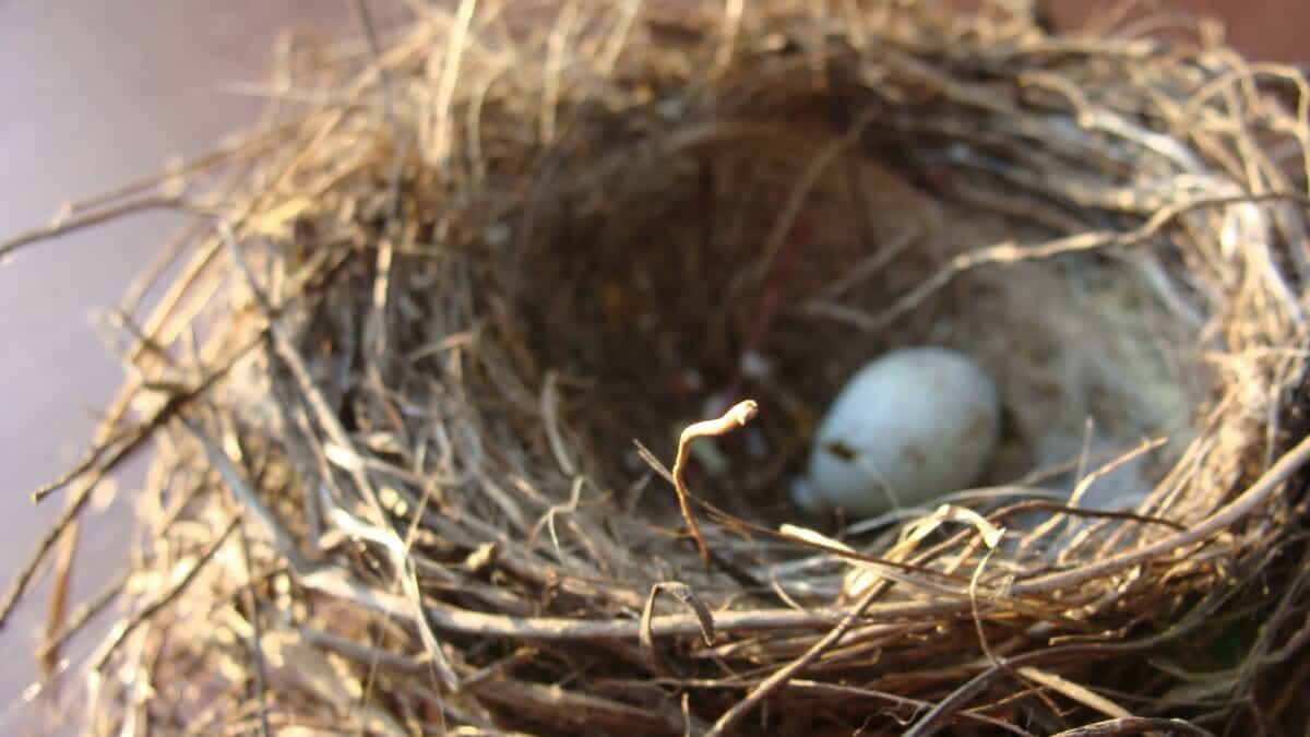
What is the distance between the camera and the white egg at (903, 435)? In cm, please. Return JSON.
Answer: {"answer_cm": 17.6}
Guess how far the twig at (795, 665) is from the lens. In cm, please. Return JSON.
Answer: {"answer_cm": 13.3}
What's the range from the camera to point (1011, 126)? In cm, please. Return JSON.
Answer: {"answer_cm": 18.7}
Of point (461, 252) and point (628, 263), which has the smaller depth? Return JSON.
Answer: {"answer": "point (461, 252)"}
So how far away from us is point (1066, 297) in this picture? In cm, please. Return JSON.
Answer: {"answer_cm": 18.8}
What is the direct line distance between point (1066, 297) and point (628, 263)? In cm, please. Return JSON.
Answer: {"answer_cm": 4.5}
I'd like to know the distance between the white egg at (903, 435) and the twig at (795, 665). In cm, please. Return JSON.
Answer: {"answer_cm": 4.8}
